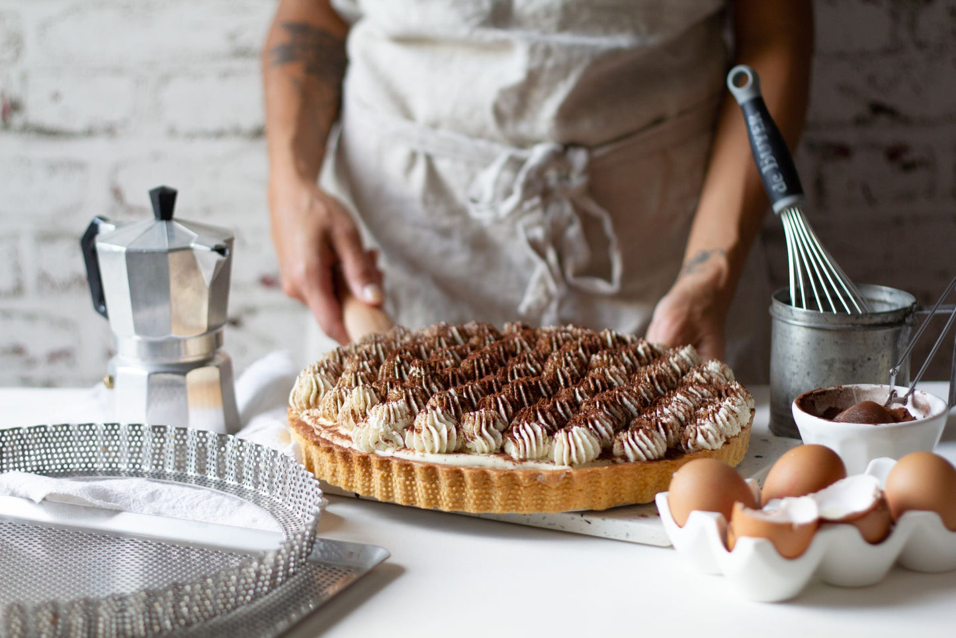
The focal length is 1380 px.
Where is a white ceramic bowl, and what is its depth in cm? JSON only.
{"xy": [866, 433], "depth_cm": 82.1}
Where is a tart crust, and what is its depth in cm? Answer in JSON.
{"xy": [495, 481], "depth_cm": 81.8}
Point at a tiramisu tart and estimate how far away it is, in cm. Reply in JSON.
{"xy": [515, 415], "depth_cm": 86.7}
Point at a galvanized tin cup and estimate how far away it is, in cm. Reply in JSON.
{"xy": [835, 347], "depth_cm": 92.3}
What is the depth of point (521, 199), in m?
1.27
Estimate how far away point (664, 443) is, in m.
0.84
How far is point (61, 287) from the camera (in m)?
1.73
